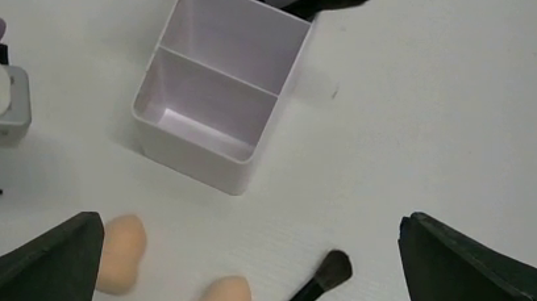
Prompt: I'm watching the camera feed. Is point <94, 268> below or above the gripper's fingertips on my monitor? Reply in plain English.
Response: In the image, point <94, 268> is below the gripper's fingertips.

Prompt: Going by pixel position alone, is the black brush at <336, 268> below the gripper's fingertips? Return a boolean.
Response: True.

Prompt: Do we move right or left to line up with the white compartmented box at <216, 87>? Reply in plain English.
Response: Hmm, left.

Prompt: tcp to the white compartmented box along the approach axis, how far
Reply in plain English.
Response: 7.8 inches in the pointing direction.

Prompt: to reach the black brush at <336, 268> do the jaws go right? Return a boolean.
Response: True

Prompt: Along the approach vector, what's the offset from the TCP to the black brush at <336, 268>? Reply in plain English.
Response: Looks like 4.2 inches.

